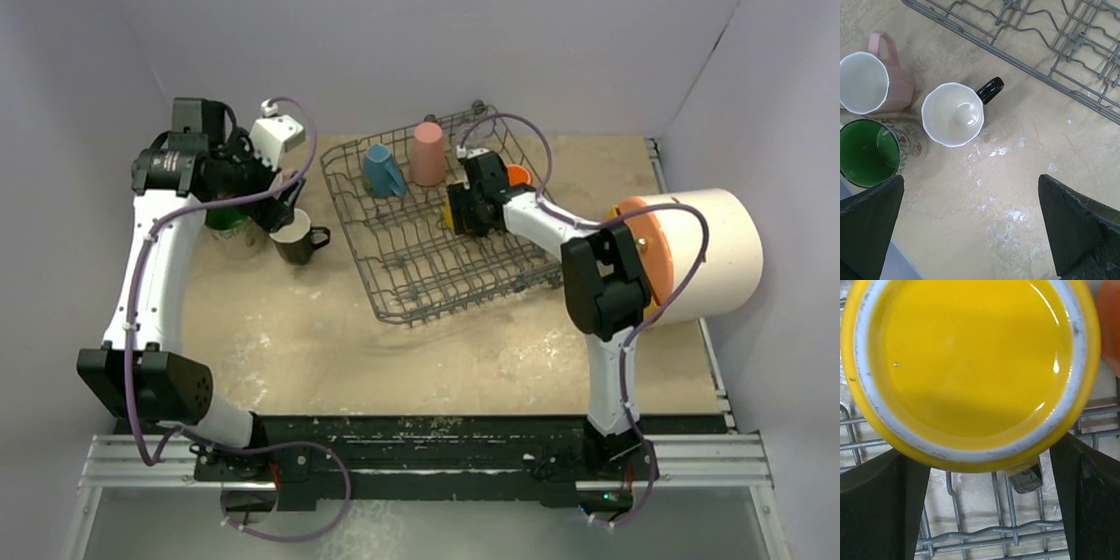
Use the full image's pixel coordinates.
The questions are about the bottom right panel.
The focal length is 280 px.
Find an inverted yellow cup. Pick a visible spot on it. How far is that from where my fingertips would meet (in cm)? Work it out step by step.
Where the fingertips would meet: pixel (990, 432), depth ≈ 15.0 cm
Inverted yellow cup: pixel (970, 342), depth ≈ 8.6 cm
Forward = object depth - fingertip depth = 8.6 - 15.0 = -6.4 cm
Right of the fingertips ≈ -0.6 cm
Down from the fingertips ≈ -3.4 cm
Straight-line distance = sqrt(forward^2 + right^2 + down^2) = sqrt((-6.4)^2 + (-0.6)^2 + (-3.4)^2) = 7.3 cm
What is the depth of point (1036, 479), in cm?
13.5
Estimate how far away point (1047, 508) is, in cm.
19.5
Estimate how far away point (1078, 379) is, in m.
0.085
